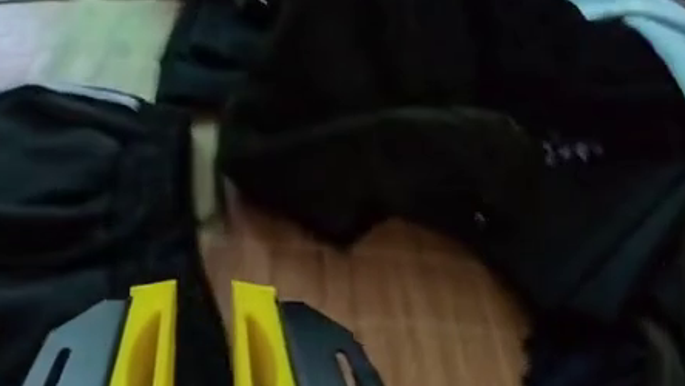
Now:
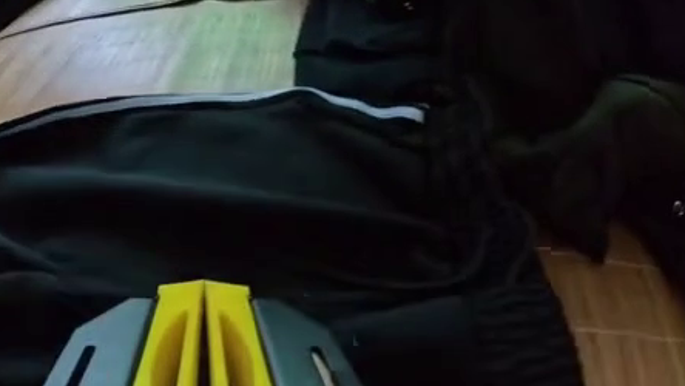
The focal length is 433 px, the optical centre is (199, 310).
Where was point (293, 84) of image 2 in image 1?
[155, 87]
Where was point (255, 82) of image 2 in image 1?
[117, 83]
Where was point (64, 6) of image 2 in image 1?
out of view
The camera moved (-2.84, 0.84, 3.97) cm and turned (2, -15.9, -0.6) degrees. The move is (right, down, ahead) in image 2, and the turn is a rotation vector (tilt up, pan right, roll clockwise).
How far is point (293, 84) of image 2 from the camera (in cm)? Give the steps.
Same point in image 1: (155, 87)
Lens distortion: too large to triangulate
Depth ≈ 50.5 cm
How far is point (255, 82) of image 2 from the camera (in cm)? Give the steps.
Same point in image 1: (117, 83)
Lens distortion: too large to triangulate
Depth ≈ 52.6 cm
